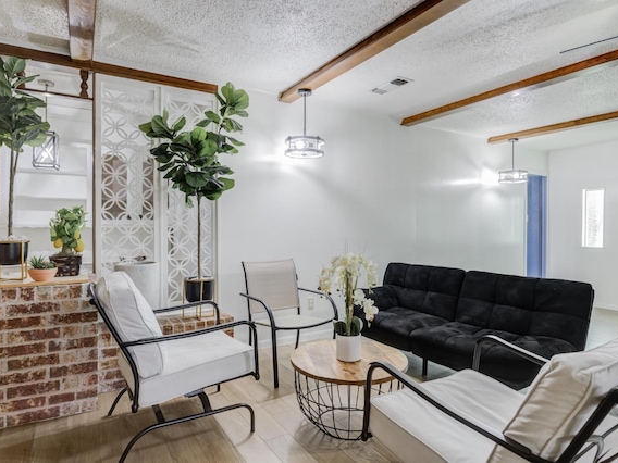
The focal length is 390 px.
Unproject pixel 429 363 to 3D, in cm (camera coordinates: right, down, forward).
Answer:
(110, 121, 363)

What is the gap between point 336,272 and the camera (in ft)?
7.89

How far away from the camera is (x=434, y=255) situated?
5568mm

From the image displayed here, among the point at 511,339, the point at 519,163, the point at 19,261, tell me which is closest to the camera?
the point at 19,261

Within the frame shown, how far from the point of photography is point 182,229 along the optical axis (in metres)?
3.65

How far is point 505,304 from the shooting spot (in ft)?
11.0

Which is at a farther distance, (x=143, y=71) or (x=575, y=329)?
(x=143, y=71)

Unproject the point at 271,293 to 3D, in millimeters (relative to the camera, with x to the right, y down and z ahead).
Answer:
(-366, 606, 3802)

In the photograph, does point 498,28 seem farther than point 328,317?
No

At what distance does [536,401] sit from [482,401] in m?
0.70

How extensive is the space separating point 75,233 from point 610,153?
7481 millimetres

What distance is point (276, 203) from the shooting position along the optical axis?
417cm

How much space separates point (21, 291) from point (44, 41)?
6.29 ft

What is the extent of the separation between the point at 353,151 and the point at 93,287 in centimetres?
329

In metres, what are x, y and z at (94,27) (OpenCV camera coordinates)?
(-1.40, -1.33, 2.53)

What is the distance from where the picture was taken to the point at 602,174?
6423mm

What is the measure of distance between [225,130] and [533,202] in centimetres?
607

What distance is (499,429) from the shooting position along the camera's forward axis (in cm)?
164

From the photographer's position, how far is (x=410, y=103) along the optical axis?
4583 mm

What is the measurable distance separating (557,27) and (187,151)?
2.84 m

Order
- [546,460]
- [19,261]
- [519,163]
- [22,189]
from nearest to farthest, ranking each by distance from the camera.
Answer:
1. [546,460]
2. [19,261]
3. [22,189]
4. [519,163]

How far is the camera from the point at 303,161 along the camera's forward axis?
14.2 feet

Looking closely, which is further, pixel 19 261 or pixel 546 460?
pixel 19 261
